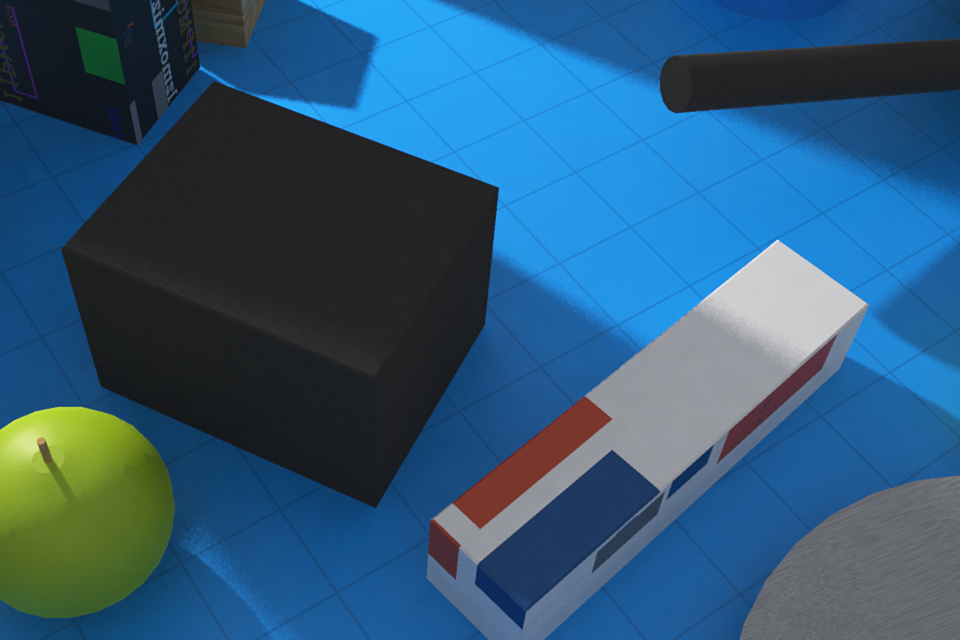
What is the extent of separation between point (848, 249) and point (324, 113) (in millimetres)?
232

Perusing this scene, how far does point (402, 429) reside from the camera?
1.452 ft

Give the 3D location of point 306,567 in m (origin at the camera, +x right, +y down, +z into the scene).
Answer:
(-0.058, 0.083, 0.434)

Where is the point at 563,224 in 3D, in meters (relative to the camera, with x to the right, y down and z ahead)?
(0.035, -0.040, 0.538)

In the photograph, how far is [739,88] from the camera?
1.636 feet

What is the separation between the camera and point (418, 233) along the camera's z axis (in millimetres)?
426

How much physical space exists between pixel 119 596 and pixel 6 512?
45mm

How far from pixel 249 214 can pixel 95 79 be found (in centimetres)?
14.4

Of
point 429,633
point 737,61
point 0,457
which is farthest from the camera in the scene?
point 737,61

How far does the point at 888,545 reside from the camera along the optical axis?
435mm

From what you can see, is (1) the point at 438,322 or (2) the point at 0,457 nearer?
(2) the point at 0,457

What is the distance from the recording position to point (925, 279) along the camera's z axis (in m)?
0.53

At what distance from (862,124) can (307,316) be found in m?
0.31

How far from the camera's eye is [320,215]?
0.43 metres

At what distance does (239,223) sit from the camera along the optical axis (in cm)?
42.4

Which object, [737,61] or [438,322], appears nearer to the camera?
[438,322]

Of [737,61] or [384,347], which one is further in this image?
[737,61]

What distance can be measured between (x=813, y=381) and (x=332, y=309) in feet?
0.61

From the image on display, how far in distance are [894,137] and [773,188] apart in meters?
0.07

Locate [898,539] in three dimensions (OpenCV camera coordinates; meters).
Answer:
(0.141, 0.074, 0.437)

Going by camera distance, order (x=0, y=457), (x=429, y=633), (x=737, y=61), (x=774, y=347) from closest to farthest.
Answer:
(x=0, y=457)
(x=429, y=633)
(x=774, y=347)
(x=737, y=61)

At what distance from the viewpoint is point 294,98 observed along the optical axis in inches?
22.66

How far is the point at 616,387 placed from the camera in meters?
0.44
